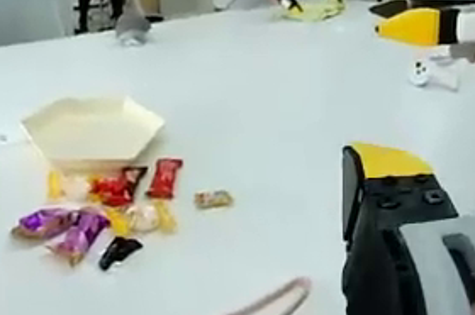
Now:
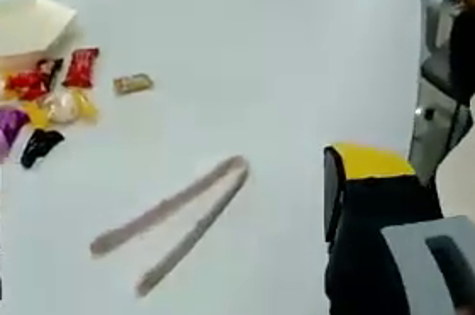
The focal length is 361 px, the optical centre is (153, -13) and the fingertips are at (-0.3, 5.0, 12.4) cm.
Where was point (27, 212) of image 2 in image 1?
[100, 310]
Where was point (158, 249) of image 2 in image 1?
out of view
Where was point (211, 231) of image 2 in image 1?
out of view
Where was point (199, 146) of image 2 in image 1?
[267, 265]
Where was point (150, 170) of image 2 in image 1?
[220, 284]
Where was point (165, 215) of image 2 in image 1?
out of view
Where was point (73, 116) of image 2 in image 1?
[153, 226]
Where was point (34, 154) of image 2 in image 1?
[112, 258]
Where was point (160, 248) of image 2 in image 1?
out of view
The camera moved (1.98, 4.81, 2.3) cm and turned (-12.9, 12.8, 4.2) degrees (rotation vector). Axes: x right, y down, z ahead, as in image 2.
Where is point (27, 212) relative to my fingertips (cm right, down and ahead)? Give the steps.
Same point in image 1: (100, 310)
Lens distortion: too large to triangulate
Depth by eye ≈ 22.6 cm
Right of the camera ≈ -9.7 cm
Down from the camera ≈ 17.4 cm
Offset = (right, down, depth) - fingertips = (-9.7, 17.4, 22.6) - (-0.3, 5.0, 12.4) = (-9.4, 12.4, 10.2) cm
Between the fingers? no
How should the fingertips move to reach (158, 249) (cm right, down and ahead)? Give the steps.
Same point in image 1: out of view, so can't triangulate
Depth by eye ≈ 19.8 cm
Right of the camera ≈ 0.3 cm
Down from the camera ≈ 17.9 cm
Offset = (right, down, depth) - fingertips = (0.3, 17.9, 19.8) - (-0.3, 5.0, 12.4) = (0.6, 12.9, 7.4) cm
Between the fingers? no
